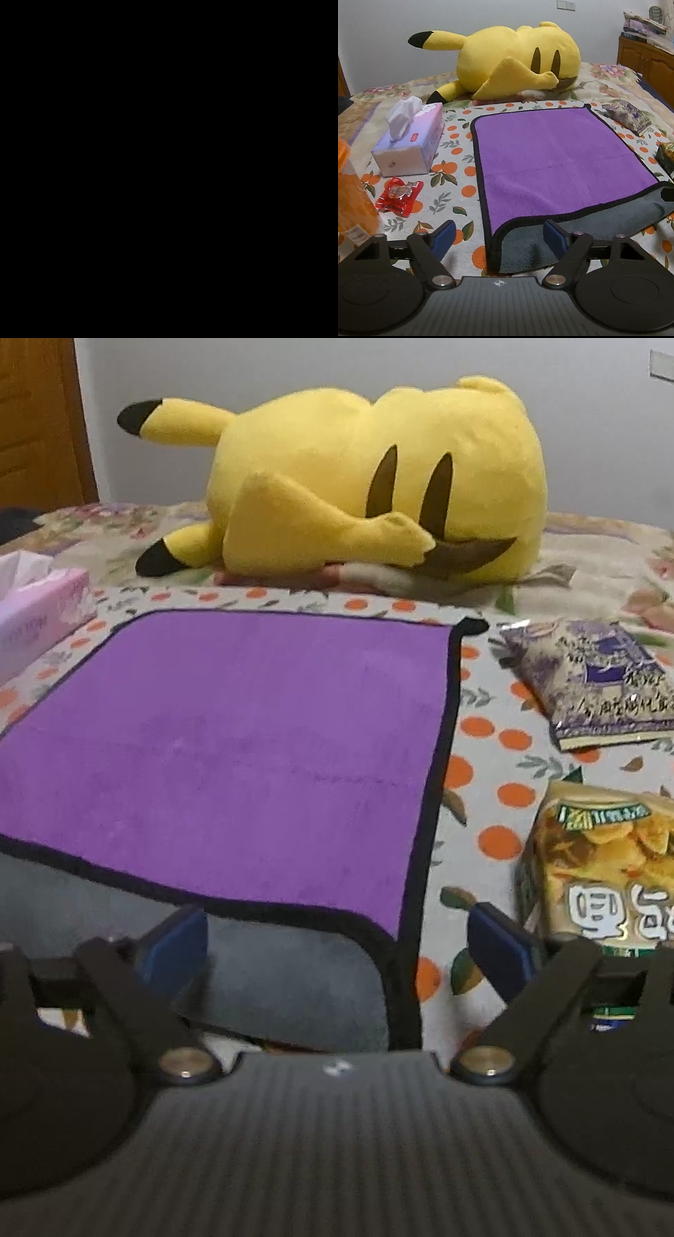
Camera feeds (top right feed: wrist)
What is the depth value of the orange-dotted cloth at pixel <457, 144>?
The distance from the camera to the orange-dotted cloth at pixel <457, 144> is 34.4 cm.
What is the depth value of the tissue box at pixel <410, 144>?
The distance from the camera to the tissue box at pixel <410, 144> is 25.2 cm.
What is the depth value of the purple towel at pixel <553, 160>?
The distance from the camera to the purple towel at pixel <553, 160> is 29.8 cm.
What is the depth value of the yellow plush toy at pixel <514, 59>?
The distance from the camera to the yellow plush toy at pixel <514, 59> is 40.4 cm.
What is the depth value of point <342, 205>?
The distance from the camera to point <342, 205> is 13.6 cm.
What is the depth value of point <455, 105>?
The distance from the camera to point <455, 105> is 51.8 cm.
